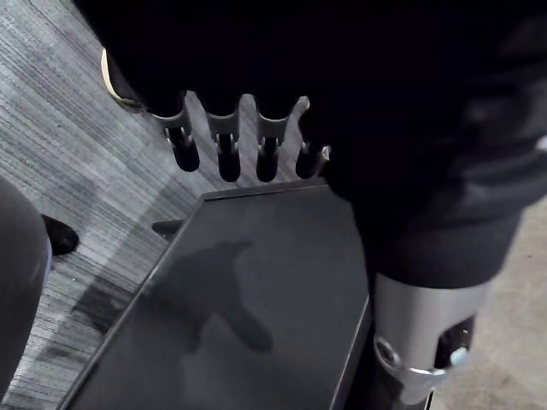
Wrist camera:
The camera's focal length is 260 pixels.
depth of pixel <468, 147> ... 2.1 in
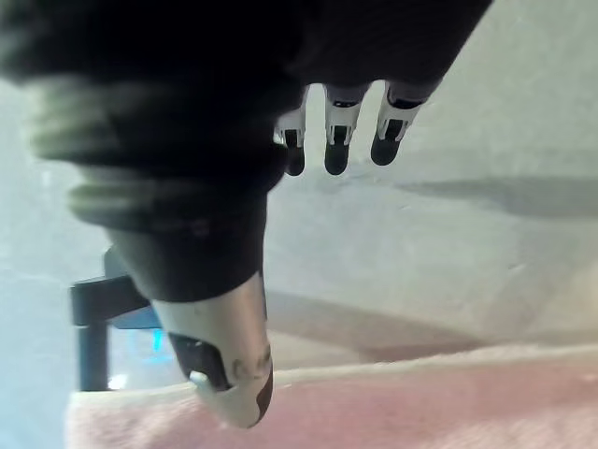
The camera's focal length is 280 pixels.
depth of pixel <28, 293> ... 9.3 in
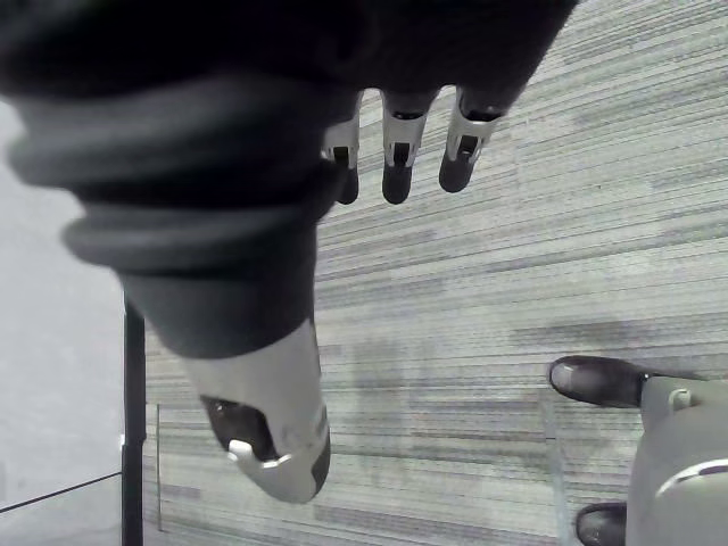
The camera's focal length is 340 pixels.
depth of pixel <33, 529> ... 27.8 in
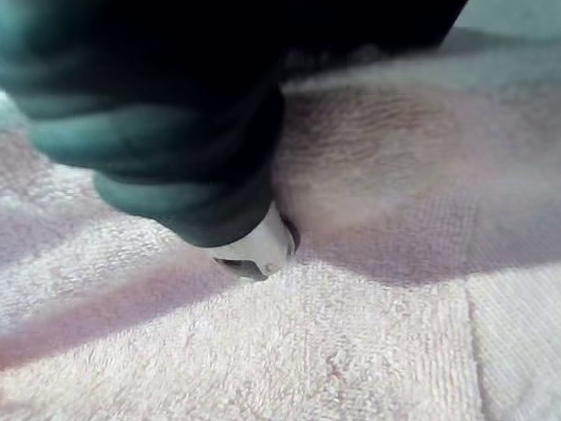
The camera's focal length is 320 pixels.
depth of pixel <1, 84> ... 1.7 in
